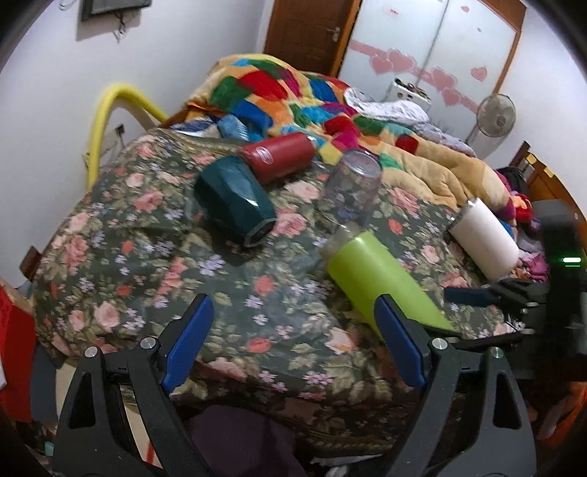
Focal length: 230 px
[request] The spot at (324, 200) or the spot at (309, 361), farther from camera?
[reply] spot at (324, 200)
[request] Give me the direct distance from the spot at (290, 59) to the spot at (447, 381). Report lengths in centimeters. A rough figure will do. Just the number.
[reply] 289
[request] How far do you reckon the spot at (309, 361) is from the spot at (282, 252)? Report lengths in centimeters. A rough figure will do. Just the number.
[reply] 12
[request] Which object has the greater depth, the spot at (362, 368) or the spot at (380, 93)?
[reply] spot at (380, 93)
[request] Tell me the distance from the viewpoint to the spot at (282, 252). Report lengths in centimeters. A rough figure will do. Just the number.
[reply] 25
